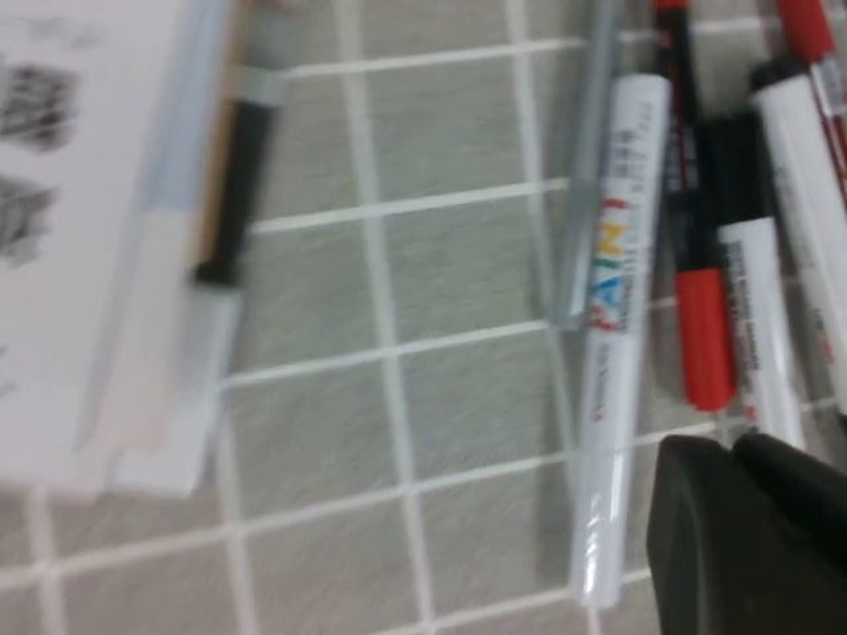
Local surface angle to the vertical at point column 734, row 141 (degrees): 83
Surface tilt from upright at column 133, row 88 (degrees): 87
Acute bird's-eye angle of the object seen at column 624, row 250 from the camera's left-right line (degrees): 84
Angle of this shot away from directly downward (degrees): 10
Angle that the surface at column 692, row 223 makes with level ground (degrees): 12
